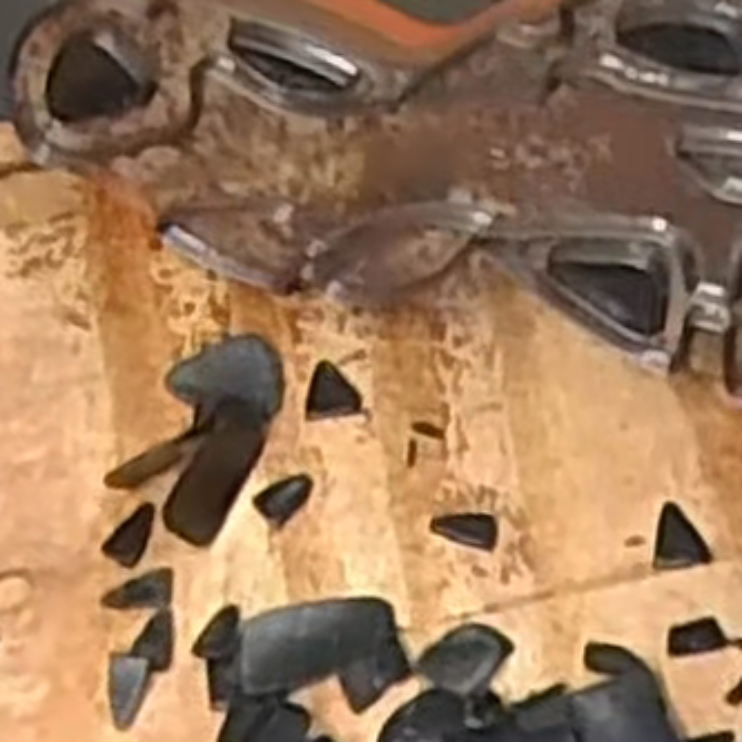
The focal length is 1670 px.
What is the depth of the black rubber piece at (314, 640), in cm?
40.8
